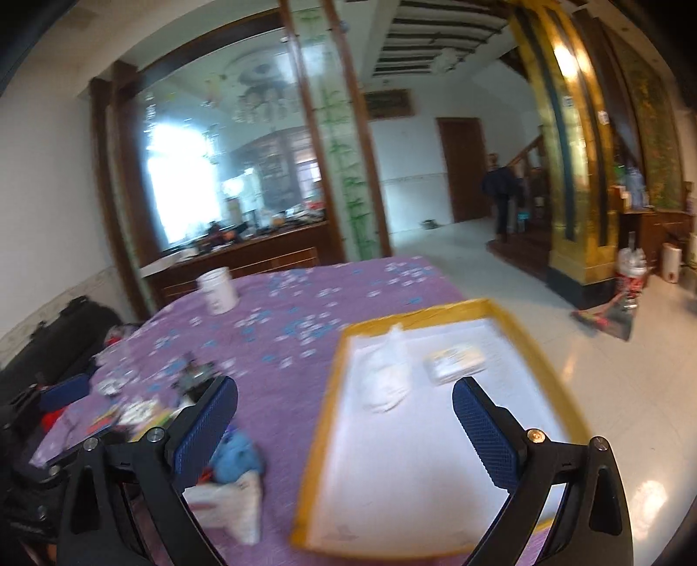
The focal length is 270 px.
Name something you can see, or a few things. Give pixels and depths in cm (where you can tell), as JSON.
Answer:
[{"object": "small black gadget", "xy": [196, 375], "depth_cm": 32.4}, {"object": "yellow-rimmed white foam tray", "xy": [325, 418], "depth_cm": 25.6}, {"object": "crumpled white bag", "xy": [388, 385], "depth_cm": 28.6}, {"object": "black bag", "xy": [65, 331]}, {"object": "white pack", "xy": [233, 507], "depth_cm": 16.8}, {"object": "white jar", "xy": [218, 291], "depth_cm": 65.8}]

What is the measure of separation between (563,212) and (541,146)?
5.718ft

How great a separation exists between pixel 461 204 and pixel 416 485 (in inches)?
201.28

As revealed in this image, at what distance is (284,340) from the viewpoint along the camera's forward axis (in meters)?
0.484

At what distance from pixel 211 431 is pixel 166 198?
1.902m

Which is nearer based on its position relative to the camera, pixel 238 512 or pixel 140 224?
pixel 238 512

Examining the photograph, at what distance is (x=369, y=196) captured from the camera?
55.01 inches

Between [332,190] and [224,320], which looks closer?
[224,320]

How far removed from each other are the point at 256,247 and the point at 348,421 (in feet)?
3.946

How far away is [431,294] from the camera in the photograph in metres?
0.526

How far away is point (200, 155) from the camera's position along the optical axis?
1.305m

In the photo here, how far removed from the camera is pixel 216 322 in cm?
63.2

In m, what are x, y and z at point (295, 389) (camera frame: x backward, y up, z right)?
(-0.351, -0.122, -0.066)

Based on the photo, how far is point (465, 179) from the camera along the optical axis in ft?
13.856

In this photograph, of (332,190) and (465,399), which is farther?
(332,190)

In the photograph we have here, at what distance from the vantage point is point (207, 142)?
1277mm

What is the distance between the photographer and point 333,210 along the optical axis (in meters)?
1.298

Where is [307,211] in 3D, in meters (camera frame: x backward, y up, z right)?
(-1.333, 0.463, -0.190)
